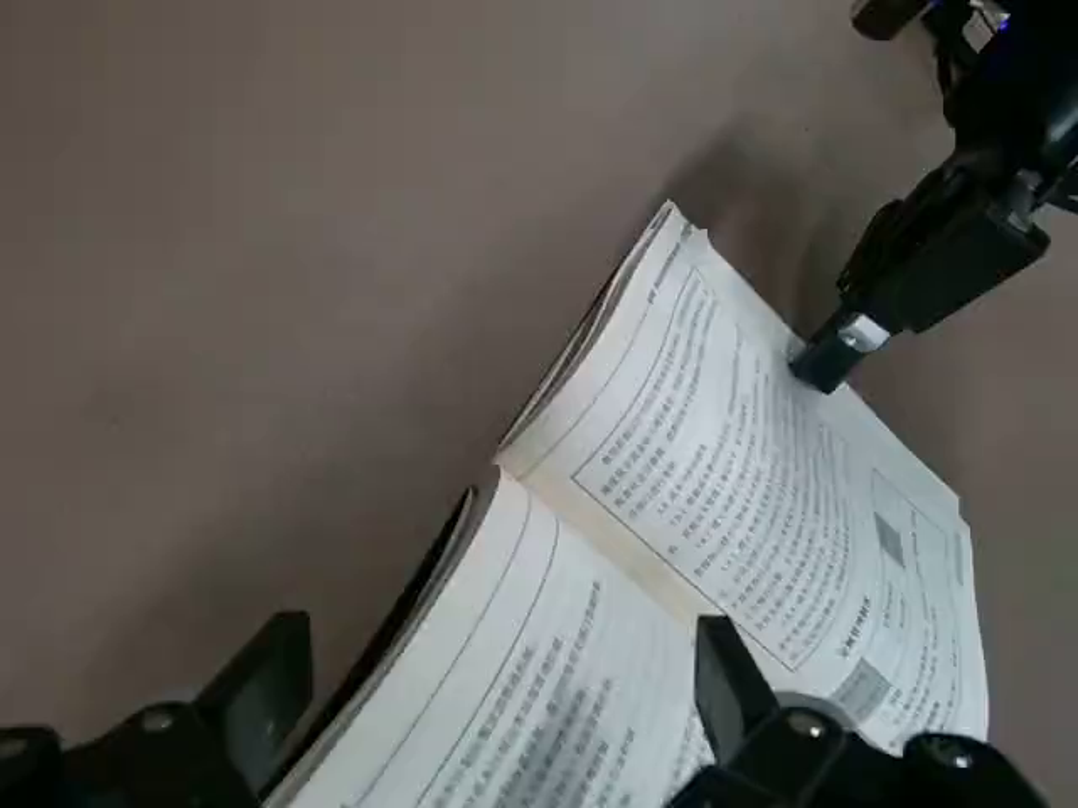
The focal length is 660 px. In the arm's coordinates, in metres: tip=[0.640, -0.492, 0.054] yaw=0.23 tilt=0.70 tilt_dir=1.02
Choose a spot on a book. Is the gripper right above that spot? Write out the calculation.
Book: pixel (671, 483)
Going straight down, the gripper lands at: (484, 626)
Error right in the image ≈ 0.076 m
Error up in the image ≈ 0.050 m
Image right, in the arm's axes = (cos(yaw), sin(yaw)) = (cos(0.23), sin(0.23)) = (0.974, 0.228)
Image up, in the arm's axes = (-sin(yaw), cos(yaw)) = (-0.228, 0.974)
Move = error right · image right + error up · image up = 0.076 · (0.974, 0.228) + 0.050 · (-0.228, 0.974) = (0.063, 0.066) m
Target = tip + move = (0.640, -0.492) + (0.063, 0.066) = (0.703, -0.426) m
Distance to move = √(0.063² + 0.066²) = 0.091 m
Lined up (within 0.02 m)? 0.091 ≥ 0.02, so no
